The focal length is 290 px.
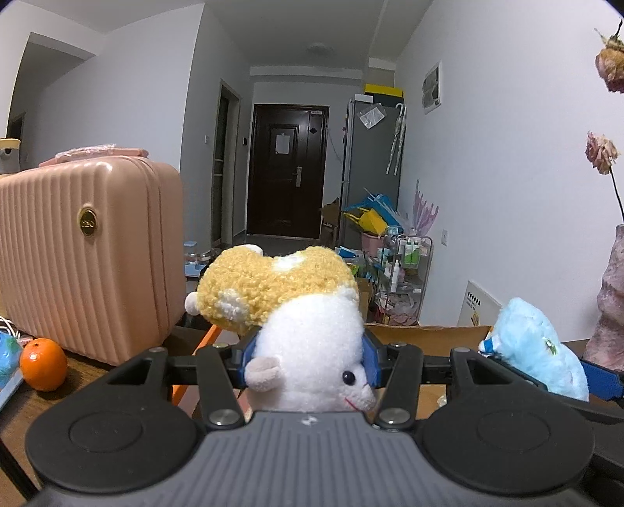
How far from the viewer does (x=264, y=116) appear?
4115mm

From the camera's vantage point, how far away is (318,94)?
3949mm

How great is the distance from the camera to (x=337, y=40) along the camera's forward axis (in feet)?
8.886

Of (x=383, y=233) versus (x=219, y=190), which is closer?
(x=383, y=233)

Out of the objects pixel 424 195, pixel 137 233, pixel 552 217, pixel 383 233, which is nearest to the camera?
pixel 137 233

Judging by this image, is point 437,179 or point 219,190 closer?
point 437,179

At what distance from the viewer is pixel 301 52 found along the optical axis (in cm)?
314.2

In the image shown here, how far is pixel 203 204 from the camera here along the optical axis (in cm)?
291.9

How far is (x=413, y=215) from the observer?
7.051ft

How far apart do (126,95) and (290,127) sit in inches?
103.03

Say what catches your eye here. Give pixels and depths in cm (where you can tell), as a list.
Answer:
- pink ribbed suitcase (85,250): 21.9 cm
- open cardboard box (425,335): 30.8 cm
- orange (43,364)

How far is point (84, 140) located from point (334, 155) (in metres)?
3.463

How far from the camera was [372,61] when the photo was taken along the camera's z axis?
285.9 centimetres

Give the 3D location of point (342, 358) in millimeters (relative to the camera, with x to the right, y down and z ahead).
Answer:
(13, 40, 113)

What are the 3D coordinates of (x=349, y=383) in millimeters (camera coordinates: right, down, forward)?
(15, 49, 108)

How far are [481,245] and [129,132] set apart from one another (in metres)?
2.856

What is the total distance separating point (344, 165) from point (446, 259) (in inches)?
59.28

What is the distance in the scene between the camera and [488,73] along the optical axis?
0.955 m
